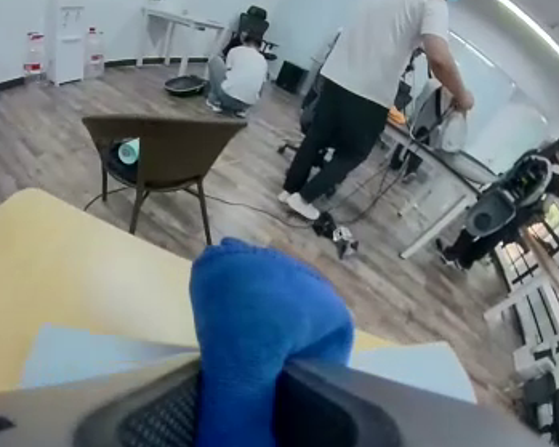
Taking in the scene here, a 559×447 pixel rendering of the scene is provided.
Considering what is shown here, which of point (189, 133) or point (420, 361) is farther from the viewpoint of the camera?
point (189, 133)

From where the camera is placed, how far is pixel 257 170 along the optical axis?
1878 millimetres

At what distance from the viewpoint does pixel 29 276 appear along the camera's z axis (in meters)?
0.140

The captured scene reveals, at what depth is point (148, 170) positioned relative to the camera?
657 millimetres

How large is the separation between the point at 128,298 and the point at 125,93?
260.2cm

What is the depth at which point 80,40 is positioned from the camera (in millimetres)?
1570

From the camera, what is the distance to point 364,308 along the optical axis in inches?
52.86

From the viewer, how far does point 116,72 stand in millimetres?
2239

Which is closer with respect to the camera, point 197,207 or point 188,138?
point 188,138

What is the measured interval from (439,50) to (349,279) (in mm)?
1271

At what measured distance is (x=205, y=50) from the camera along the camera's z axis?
11.231ft

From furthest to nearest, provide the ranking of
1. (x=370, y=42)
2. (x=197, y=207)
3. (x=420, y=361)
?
1. (x=197, y=207)
2. (x=370, y=42)
3. (x=420, y=361)

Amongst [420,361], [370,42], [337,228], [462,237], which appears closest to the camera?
[420,361]

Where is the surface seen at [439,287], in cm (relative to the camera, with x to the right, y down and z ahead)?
(139.5, 53.4, 188.7)

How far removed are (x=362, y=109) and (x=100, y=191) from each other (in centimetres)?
146.8

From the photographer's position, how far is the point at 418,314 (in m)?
1.522

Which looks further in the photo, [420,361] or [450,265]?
[450,265]

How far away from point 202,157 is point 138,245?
0.598 metres

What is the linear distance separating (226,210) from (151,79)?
2.266 meters

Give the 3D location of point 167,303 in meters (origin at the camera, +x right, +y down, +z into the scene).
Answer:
(-0.096, 0.070, 0.187)

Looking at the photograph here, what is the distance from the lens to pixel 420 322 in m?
1.469

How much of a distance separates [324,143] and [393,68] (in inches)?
23.10

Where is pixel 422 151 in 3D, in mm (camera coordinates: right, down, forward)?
(911, -457, 1424)
